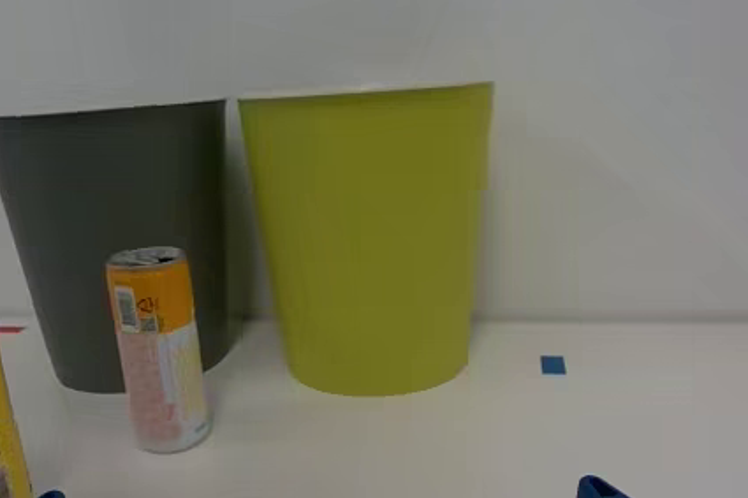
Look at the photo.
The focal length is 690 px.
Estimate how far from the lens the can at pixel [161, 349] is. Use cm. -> It's 44.7cm away.
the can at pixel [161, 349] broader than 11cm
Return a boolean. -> False
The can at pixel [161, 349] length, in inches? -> That's around 5.5in.
